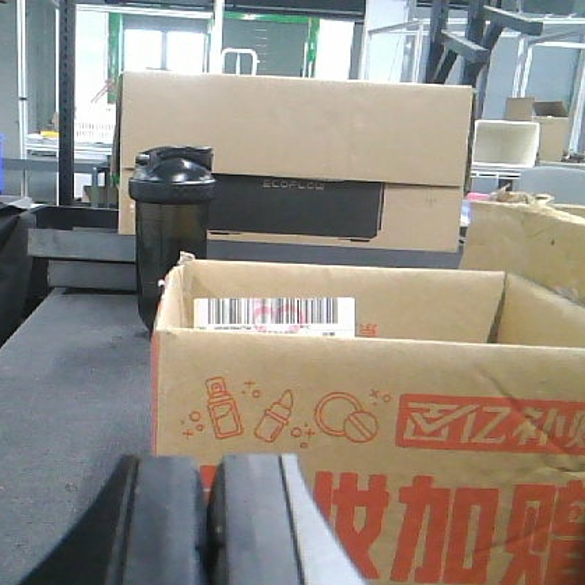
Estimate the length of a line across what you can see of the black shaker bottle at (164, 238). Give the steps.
Real size ~ 7.5 cm
Edges: (136, 238), (205, 238)
Size in pixels = 205 - 136 = 69 px
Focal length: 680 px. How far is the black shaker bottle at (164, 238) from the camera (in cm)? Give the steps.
Distance from the camera = focal length * real size / size in pixels = 680 * 7.5 / 69 = 73.9 cm
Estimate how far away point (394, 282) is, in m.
0.404
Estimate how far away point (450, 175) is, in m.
0.939
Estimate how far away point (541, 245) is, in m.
0.367
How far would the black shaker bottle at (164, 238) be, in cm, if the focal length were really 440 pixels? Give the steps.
Distance from the camera = focal length * real size / size in pixels = 440 * 7.5 / 69 = 47.8 cm
